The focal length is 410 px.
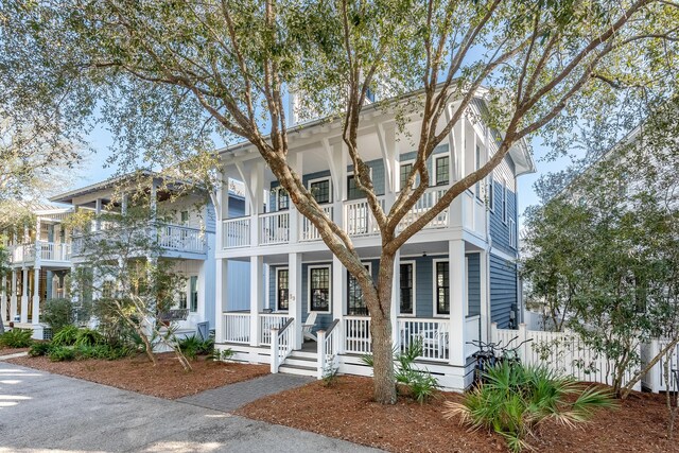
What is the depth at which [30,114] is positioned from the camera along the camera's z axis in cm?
754

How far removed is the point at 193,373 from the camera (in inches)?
396

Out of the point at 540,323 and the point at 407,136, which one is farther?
the point at 540,323

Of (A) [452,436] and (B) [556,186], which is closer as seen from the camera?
(A) [452,436]

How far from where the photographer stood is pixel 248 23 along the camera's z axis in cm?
633

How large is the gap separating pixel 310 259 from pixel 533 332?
645 centimetres

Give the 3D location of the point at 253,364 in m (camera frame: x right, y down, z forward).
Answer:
(-2.29, 3.66, 10.92)

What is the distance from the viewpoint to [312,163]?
43.0 ft

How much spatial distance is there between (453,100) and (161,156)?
6.38 metres

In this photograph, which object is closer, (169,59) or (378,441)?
(378,441)

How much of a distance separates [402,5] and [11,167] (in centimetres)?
1580

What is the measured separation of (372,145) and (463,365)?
19.8ft

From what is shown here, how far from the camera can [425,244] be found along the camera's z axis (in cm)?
963

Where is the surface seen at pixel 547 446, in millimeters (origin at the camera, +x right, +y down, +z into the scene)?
(2675, 2818, 5285)

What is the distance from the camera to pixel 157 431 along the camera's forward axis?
20.4 feet

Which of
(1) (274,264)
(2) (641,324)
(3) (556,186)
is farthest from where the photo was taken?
(3) (556,186)

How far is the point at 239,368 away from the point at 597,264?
829 centimetres

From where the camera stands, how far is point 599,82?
785 cm

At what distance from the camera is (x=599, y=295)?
6695mm

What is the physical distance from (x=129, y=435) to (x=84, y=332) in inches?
377

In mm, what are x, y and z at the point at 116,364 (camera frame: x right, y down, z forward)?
(-6299, 3890, 11617)

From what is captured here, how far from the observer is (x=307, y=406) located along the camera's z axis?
22.9 feet

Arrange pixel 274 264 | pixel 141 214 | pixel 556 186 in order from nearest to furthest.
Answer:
pixel 141 214
pixel 274 264
pixel 556 186
